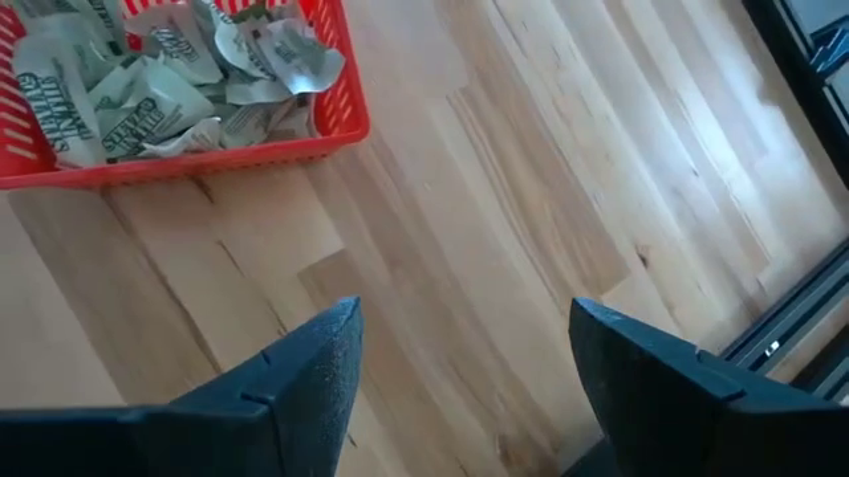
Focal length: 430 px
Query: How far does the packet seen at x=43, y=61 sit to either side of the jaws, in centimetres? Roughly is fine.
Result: left: 17
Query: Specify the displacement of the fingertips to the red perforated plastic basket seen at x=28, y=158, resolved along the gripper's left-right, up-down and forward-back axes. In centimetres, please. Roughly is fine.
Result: left: 18; up: 2; forward: 9
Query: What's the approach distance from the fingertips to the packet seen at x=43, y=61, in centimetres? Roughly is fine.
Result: 10
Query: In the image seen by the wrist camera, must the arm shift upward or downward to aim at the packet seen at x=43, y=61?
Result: up
